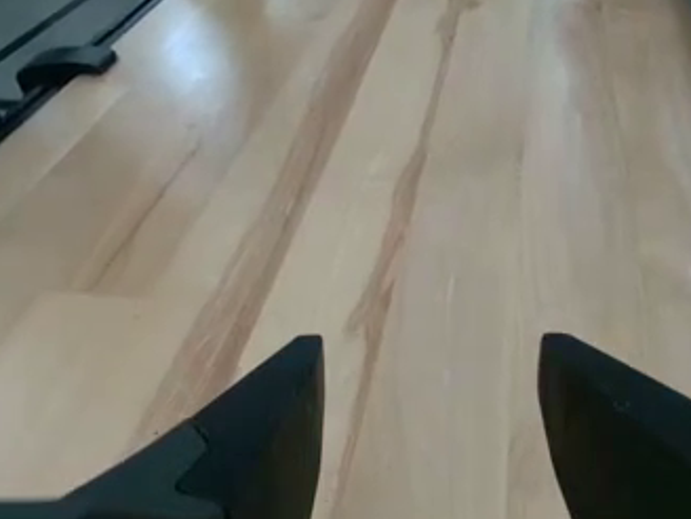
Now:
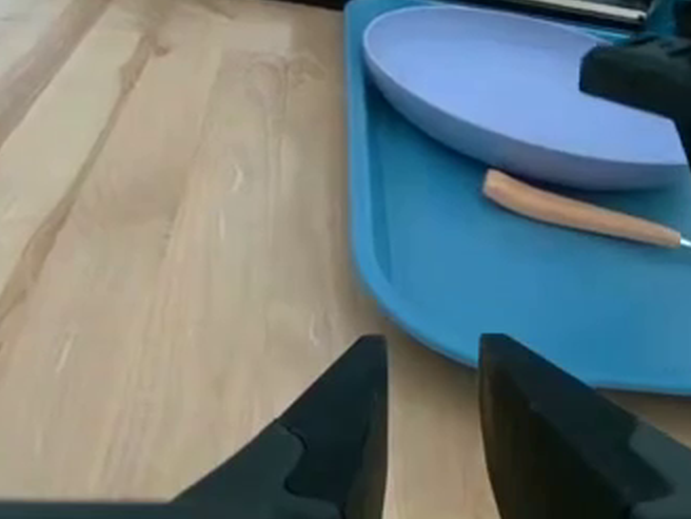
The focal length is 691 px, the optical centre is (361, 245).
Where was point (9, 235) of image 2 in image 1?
[377, 185]
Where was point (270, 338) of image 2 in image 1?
[647, 276]
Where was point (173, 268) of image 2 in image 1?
[533, 210]
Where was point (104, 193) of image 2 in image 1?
[450, 142]
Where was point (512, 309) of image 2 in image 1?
out of view
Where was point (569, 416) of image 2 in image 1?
on the gripper
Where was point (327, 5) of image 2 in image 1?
out of view
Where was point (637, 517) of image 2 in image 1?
on the gripper
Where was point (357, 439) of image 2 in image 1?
on the gripper
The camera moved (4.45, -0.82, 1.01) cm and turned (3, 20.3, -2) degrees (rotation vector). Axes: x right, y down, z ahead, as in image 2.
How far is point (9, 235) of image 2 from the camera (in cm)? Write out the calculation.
In image 1: (377, 185)
Lens distortion: small
With the camera's turn undone = (377, 185) rotated by (-3, -20.3, 2) degrees = (125, 216)
Parallax in x = 125 - 9 = 116 px
Pixels from centre = 125 - 361 = -236 px
Depth = (focal length * move right - pixels from centre * move ahead) / parallax = (691 * 4.45 - (-236) * 1.01) / 116 = (3074.95 - (-238.36)) / 116 = 3313.31 / 116 = 28.6 cm
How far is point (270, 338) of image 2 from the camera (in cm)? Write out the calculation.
In image 1: (647, 276)
Lens distortion: small
With the camera's turn undone = (647, 276) rotated by (-3, -20.3, 2) degrees = (386, 314)
Parallax in x = 386 - 270 = 116 px
Pixels from centre = 386 - 361 = 25 px
Depth = (focal length * move right - pixels from centre * move ahead) / parallax = (691 * 4.45 - 25 * 1.01) / 116 = (3074.95 - 25.25) / 116 = 3049.7 / 116 = 26.3 cm
